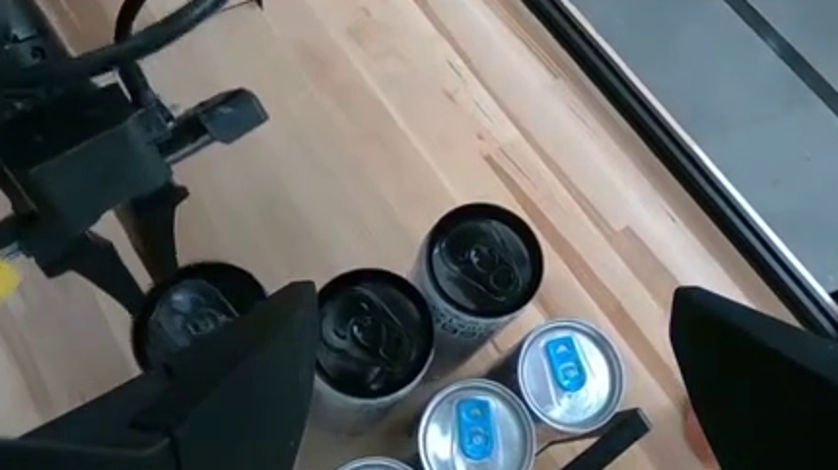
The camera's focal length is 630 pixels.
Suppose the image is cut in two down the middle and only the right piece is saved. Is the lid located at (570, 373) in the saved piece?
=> yes
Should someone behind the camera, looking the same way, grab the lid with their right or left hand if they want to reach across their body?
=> left
